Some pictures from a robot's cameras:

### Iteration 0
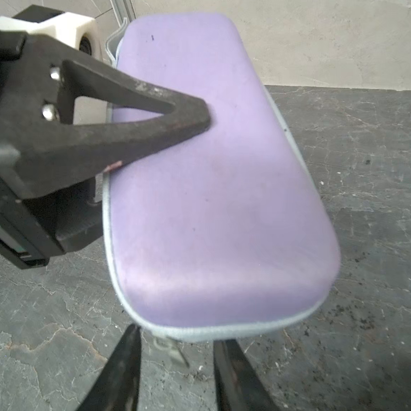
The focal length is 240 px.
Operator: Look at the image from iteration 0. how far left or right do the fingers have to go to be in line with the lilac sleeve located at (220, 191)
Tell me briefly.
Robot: Best guess: 0.014 metres right.

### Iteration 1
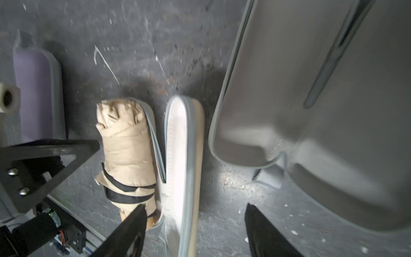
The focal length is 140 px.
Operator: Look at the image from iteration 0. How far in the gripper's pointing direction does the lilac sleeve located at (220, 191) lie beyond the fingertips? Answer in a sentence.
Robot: The lilac sleeve located at (220, 191) is 0.019 metres ahead.
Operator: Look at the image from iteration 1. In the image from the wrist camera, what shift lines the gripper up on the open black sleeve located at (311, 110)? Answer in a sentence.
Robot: Move the gripper 0.111 metres right and 0.039 metres up.
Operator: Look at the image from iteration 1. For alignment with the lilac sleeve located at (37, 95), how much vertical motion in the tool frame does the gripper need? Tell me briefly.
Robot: Should be 0.028 metres up.
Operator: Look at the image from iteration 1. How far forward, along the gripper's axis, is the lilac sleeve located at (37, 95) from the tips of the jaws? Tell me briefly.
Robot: 0.172 metres more.
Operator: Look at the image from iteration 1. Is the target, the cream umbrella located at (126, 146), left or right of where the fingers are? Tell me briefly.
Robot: Looks like left.
